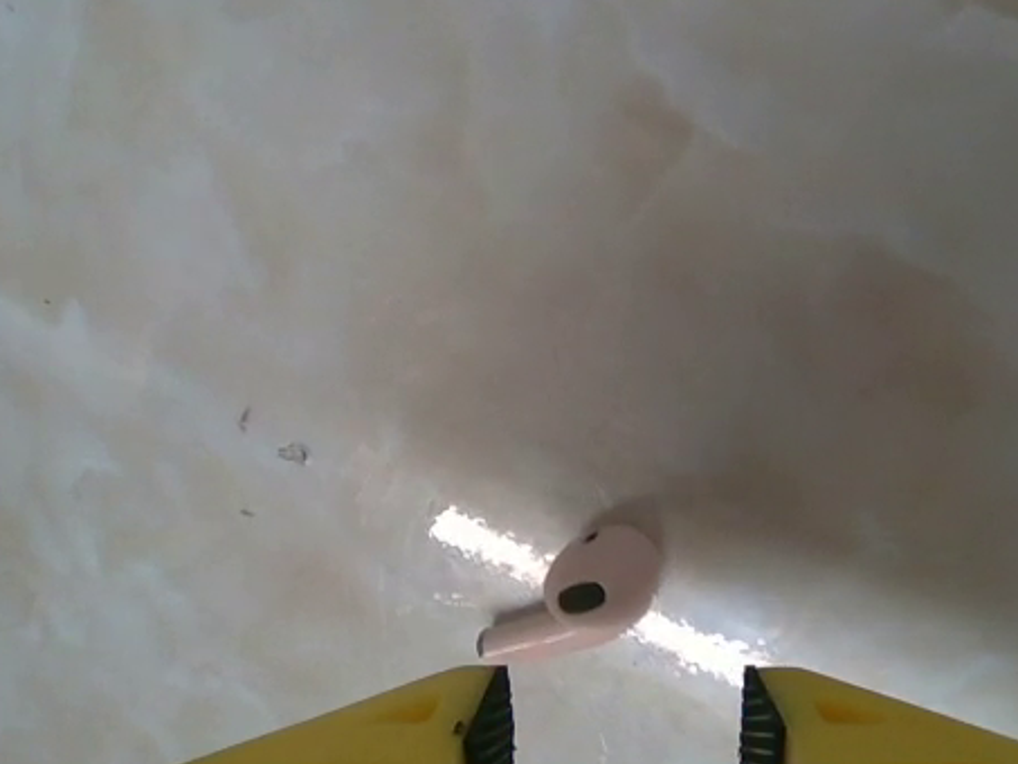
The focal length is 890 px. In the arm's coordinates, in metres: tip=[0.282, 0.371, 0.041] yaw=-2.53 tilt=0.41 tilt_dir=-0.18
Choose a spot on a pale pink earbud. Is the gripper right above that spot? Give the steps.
Pale pink earbud: pixel (576, 596)
Going straight down, the gripper lands at: (690, 598)
Gap right in the picture ≈ -0.011 m
Gap up in the picture ≈ 0.005 m
Picture right, in the arm's axes = (cos(yaw), sin(yaw)) = (cos(-2.53), sin(-2.53)) = (-0.819, -0.574)
Picture up, in the arm's axes = (-sin(yaw), cos(yaw)) = (0.574, -0.819)
Move = gap right * picture right + gap up * picture up = -0.011 * (-0.819, -0.574) + 0.005 * (0.574, -0.819) = (0.012, 0.002) m
New position = tip + move = (0.282, 0.371) + (0.012, 0.002) = (0.294, 0.373) m
Distance to move = sqrt(0.012^2 + 0.002^2) = 0.012 m
Lined up (within 0.02 m)? 0.012 < 0.02, so yes
